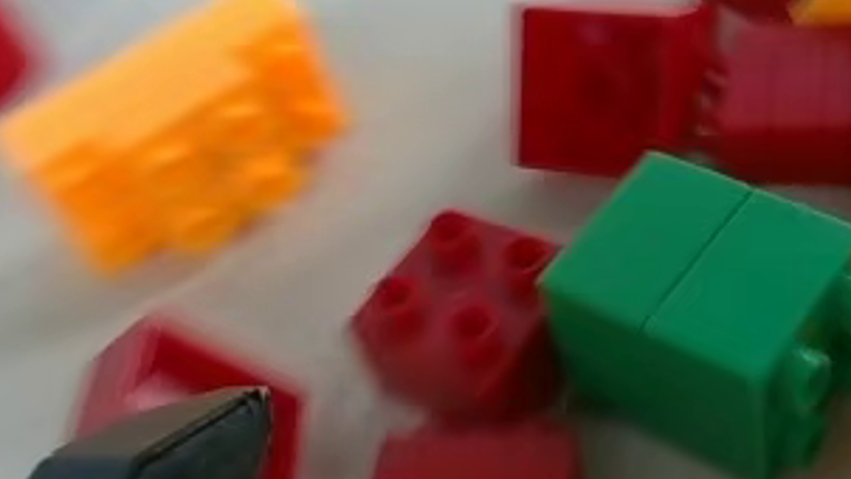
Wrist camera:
Prompt: The block near (449, 331): how wide?
Response: About 3.1 cm.

